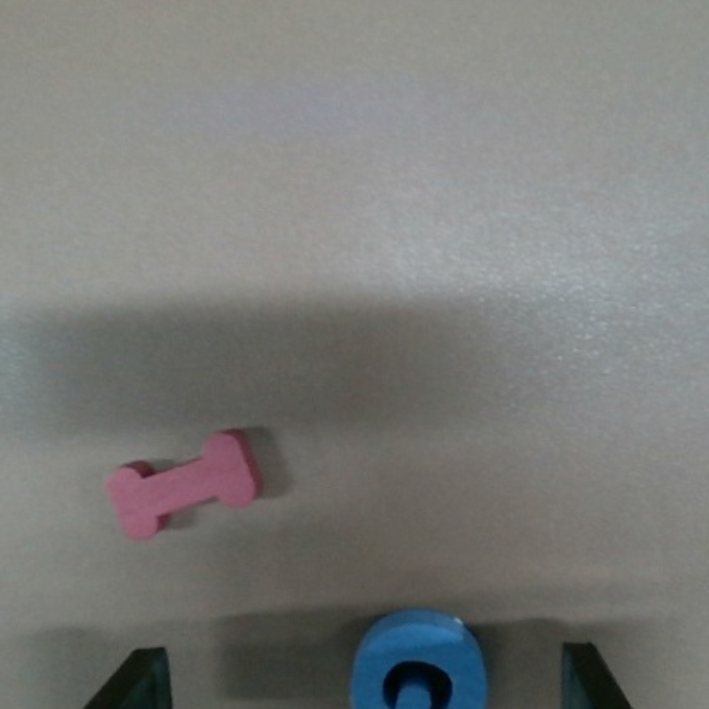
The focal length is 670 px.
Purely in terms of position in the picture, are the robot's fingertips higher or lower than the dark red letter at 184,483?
Lower
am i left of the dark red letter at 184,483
No
